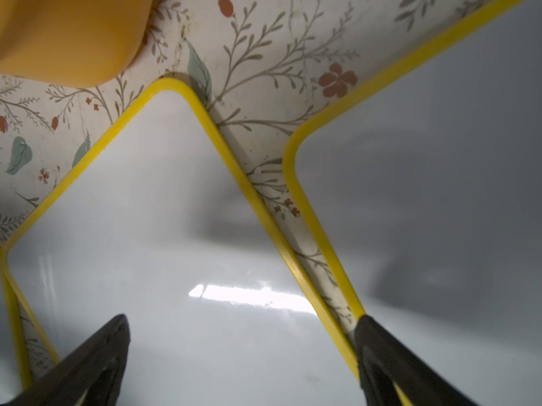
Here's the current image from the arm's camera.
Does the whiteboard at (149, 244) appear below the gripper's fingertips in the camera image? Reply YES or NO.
NO.

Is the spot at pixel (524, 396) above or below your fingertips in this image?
In the image, the spot at pixel (524, 396) is below the fingertips.

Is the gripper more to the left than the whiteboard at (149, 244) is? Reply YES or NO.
NO

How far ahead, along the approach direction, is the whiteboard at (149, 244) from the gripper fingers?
That'd be 0.057 meters.

